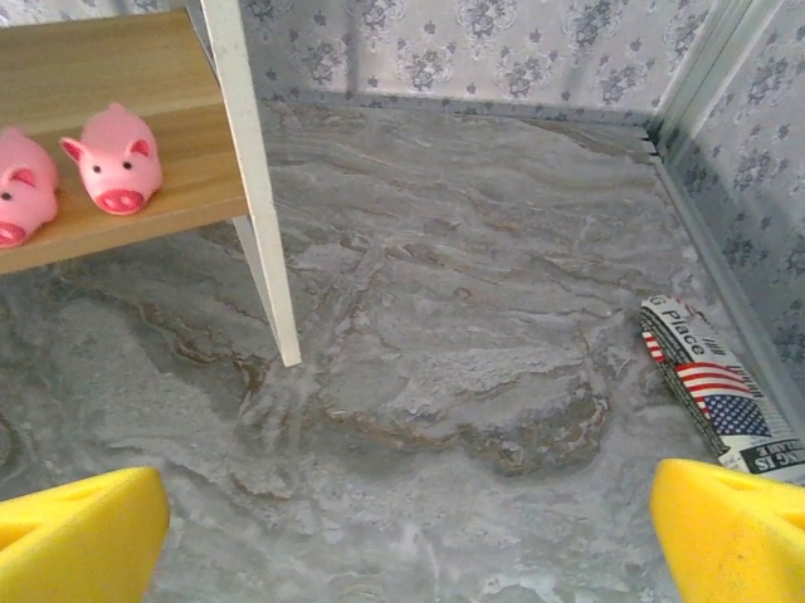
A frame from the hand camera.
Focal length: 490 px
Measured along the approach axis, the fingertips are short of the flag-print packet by 7in.
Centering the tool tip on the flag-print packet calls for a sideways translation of 9in right.
